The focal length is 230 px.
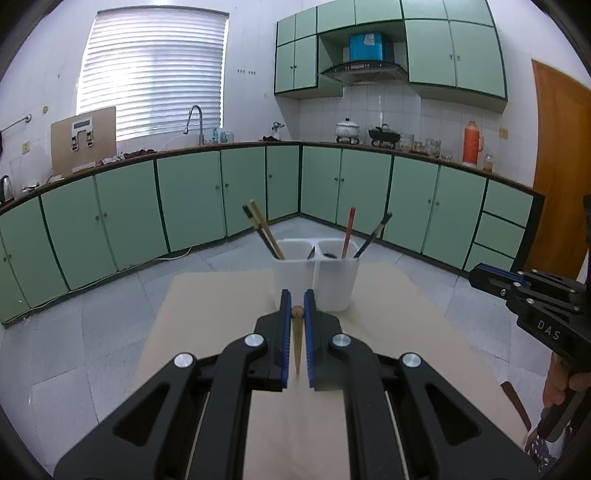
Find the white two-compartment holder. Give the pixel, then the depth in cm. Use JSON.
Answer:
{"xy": [316, 273], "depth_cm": 37.3}

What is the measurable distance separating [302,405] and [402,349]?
7.55 inches

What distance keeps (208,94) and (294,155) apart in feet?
3.53

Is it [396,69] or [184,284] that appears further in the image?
[396,69]

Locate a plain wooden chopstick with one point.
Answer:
(297,340)

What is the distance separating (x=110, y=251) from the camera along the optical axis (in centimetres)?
113.3

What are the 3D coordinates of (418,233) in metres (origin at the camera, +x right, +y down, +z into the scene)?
(0.921, -0.068, 1.544)

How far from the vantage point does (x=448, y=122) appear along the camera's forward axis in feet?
4.83

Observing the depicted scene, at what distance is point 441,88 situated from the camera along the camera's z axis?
1.13 metres

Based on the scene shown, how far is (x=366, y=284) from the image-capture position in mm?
495

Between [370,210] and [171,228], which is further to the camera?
[370,210]

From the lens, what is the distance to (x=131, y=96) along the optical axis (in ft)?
4.01

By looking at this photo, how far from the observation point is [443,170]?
1263mm

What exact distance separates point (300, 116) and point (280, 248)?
2.77 m

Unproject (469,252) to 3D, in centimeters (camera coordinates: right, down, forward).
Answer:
(123.5, 7.1, 127.9)

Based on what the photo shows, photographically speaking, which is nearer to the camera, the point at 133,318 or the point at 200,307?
the point at 200,307

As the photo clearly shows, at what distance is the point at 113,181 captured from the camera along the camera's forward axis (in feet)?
3.37

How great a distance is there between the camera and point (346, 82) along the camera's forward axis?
191.9cm

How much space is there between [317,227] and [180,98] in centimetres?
181.3
